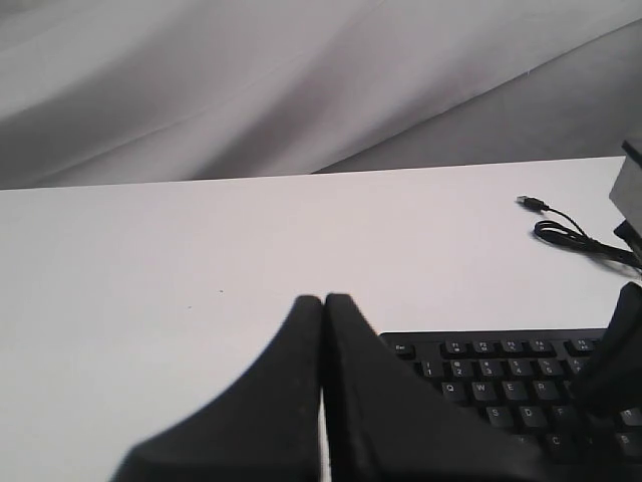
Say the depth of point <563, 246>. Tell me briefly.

Looking through the camera, point <563, 246> is about 478 millimetres away.

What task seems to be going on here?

The gripper is positioned near a keyboard, perhaps to press its keys or move it, but the exact task isn't clear.

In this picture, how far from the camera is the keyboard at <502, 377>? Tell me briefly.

The range from the camera to the keyboard at <502, 377> is 327 millimetres.

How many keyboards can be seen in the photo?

There is one keyboard.

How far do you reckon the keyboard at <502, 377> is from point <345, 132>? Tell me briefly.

The 3D distance between the keyboard at <502, 377> and point <345, 132> comes to 527 millimetres.

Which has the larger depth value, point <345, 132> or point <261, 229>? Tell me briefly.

For point <345, 132> versus point <261, 229>, the deeper object is point <345, 132>.

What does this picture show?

A white table with a black keyboard and a coiled black cable on its right side, a pale grey fabric-like backdrop behind it, and dark gripper parts in the foreground.

